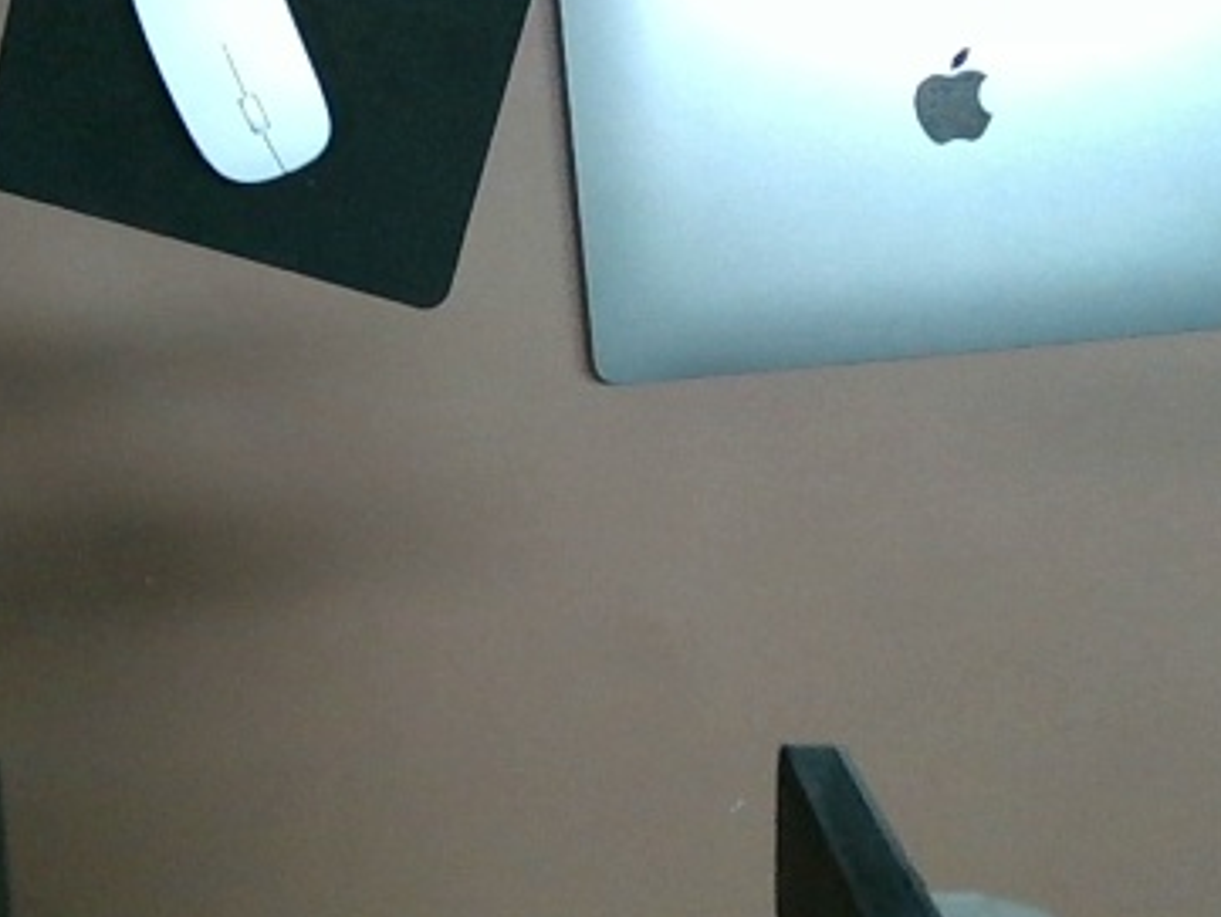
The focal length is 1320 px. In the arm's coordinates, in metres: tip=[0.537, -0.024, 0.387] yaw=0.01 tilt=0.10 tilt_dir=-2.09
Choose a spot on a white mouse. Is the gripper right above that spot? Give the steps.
White mouse: at (218, 25)
Spot straight below the gripper: (503, 271)
Error right in the picture ≈ -0.110 m
Error up in the picture ≈ 0.103 m
Picture right, in the arm's axes = (cos(yaw), sin(yaw)) = (cos(0.01), sin(0.01)) = (1.000, 0.010)
Picture up, in the arm's axes = (-sin(yaw), cos(yaw)) = (-0.010, 1.000)
Move = error right · picture right + error up · picture up = -0.110 · (1.000, 0.010) + 0.103 · (-0.010, 1.000) = (-0.111, 0.102) m
New position = tip + move = (0.537, -0.024) + (-0.111, 0.102) = (0.426, 0.078) m
Distance to move = √((-0.111)² + 0.102²) = 0.151 m
Lined up (within 0.02 m)? 0.151 ≥ 0.02, so no
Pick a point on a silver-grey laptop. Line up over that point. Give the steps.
Silver-grey laptop: at (948, 86)
Spot straight below the gripper: (503, 271)
Error right in the picture ≈ 0.180 m
Error up in the picture ≈ 0.074 m
Picture right, in the arm's axes = (cos(yaw), sin(yaw)) = (cos(0.01), sin(0.01)) = (1.000, 0.010)
Picture up, in the arm's axes = (-sin(yaw), cos(yaw)) = (-0.010, 1.000)
Move = error right · picture right + error up · picture up = 0.180 · (1.000, 0.010) + 0.074 · (-0.010, 1.000) = (0.179, 0.076) m
New position = tip + move = (0.537, -0.024) + (0.179, 0.076) = (0.716, 0.052) m
Distance to move = √(0.179² + 0.076²) = 0.194 m
Lined up to begin with (within 0.02 m)? 0.194 ≥ 0.02, so no
